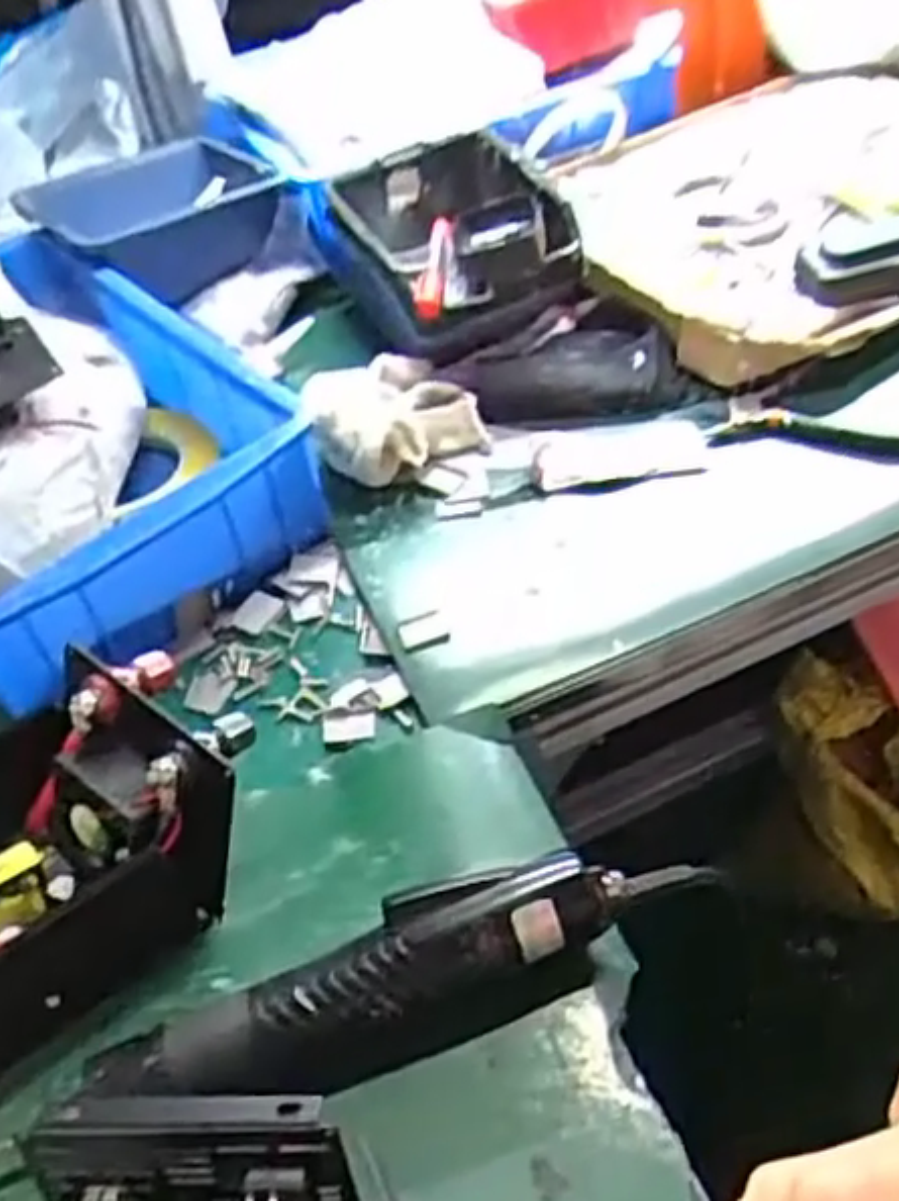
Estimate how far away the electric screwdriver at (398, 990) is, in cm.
46.6
